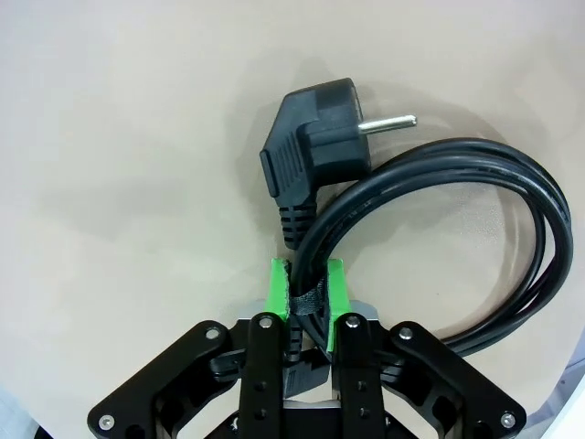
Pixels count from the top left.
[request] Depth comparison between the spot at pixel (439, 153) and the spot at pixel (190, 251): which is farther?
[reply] Of the two, the spot at pixel (439, 153) and the spot at pixel (190, 251), the farther is the spot at pixel (190, 251).
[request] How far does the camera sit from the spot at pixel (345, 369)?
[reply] The spot at pixel (345, 369) sits 3.4 inches from the camera.
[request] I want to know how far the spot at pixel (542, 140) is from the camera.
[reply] The spot at pixel (542, 140) has a depth from the camera of 5.0 inches.
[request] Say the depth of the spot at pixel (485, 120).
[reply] From the lens, the spot at pixel (485, 120) is about 4.9 inches away.
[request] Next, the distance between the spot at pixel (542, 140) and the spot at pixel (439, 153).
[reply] Measured point to point, the spot at pixel (542, 140) and the spot at pixel (439, 153) are 2.7 inches apart.
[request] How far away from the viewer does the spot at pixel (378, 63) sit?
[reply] The z-distance from the camera to the spot at pixel (378, 63) is 4.6 inches.
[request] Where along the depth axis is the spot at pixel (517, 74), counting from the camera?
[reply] The spot at pixel (517, 74) has a depth from the camera of 4.5 inches.
